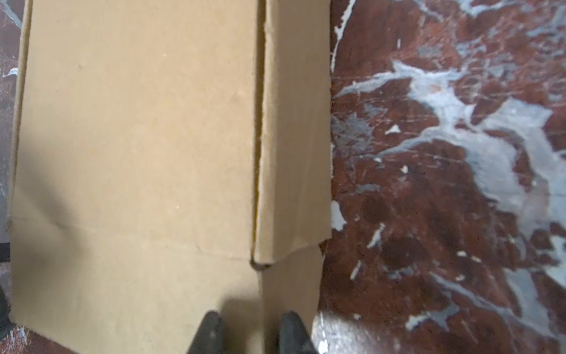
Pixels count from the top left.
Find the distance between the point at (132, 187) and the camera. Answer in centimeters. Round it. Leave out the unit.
11

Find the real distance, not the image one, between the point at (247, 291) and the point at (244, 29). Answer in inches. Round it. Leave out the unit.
3

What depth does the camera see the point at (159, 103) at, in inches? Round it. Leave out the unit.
4

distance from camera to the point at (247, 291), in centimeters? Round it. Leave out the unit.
9

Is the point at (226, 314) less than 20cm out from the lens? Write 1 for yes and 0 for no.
1

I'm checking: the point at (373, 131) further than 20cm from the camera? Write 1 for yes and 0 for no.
0

